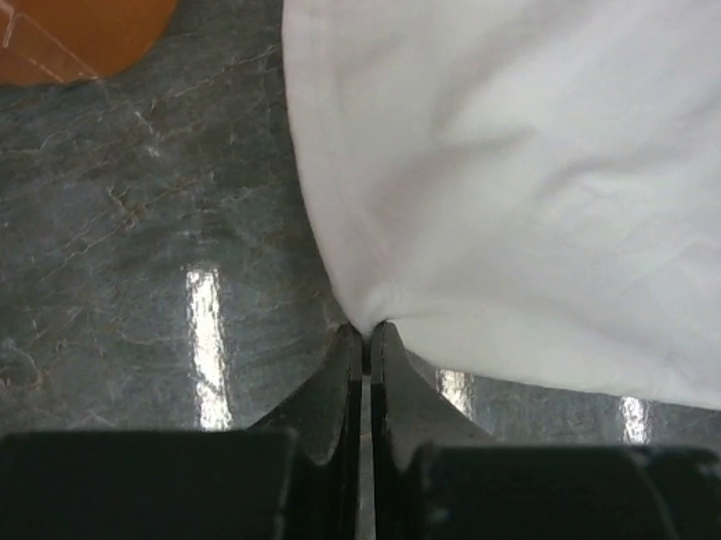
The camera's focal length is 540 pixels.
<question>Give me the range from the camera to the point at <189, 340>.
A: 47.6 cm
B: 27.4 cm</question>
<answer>B: 27.4 cm</answer>
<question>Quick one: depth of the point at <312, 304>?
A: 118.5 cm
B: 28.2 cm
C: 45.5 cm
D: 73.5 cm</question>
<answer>B: 28.2 cm</answer>
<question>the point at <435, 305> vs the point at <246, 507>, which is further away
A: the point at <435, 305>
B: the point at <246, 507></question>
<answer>A: the point at <435, 305></answer>
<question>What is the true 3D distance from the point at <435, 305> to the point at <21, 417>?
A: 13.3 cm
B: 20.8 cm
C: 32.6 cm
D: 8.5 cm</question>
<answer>B: 20.8 cm</answer>
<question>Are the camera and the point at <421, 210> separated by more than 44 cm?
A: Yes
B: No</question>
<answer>B: No</answer>
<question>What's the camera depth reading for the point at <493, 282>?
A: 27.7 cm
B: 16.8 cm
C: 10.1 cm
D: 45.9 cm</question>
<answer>A: 27.7 cm</answer>
